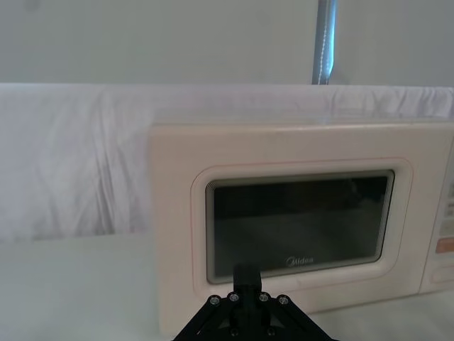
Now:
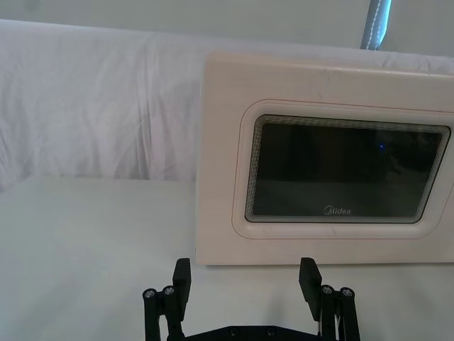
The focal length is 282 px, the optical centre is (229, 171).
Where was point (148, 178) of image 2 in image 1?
[113, 231]
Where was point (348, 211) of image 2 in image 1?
[311, 259]
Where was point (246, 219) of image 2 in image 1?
[209, 282]
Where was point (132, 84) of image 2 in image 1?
[88, 137]
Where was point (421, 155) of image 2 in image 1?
[371, 198]
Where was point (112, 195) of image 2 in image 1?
[72, 258]
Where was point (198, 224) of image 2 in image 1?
[159, 295]
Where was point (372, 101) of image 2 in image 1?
[317, 155]
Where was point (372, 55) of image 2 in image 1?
[321, 89]
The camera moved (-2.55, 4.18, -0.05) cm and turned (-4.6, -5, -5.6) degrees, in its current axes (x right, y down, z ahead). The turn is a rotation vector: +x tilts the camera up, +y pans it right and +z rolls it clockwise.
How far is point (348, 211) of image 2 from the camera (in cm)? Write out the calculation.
In image 1: (311, 259)
Lens distortion: small
With the camera's turn undone = (311, 259) rotated by (4.6, 5, 5.6) degrees = (328, 246)
Parallax in y = 246 − 211 = 35 px
Pixels from centre = 246 − 171 = 75 px
Depth = (focal length × move down − pixels from centre × move ahead) / parallax = (282 × 4.18 − 75 × (-0.05)) / 35 = (1178.76 − (-3.75)) / 35 = 1182.51 / 35 = 33.8 cm
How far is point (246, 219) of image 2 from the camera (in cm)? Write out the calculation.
In image 1: (209, 282)
Lens distortion: small
With the camera's turn undone = (209, 282) rotated by (4.6, 5, 5.6) degrees = (225, 255)
Parallax in y = 255 − 219 = 36 px
Pixels from centre = 255 − 171 = 84 px
Depth = (focal length × move down − pixels from centre × move ahead) / parallax = (282 × 4.18 − 84 × (-0.05)) / 36 = (1178.76 − (-4.2)) / 36 = 1182.96 / 36 = 32.9 cm
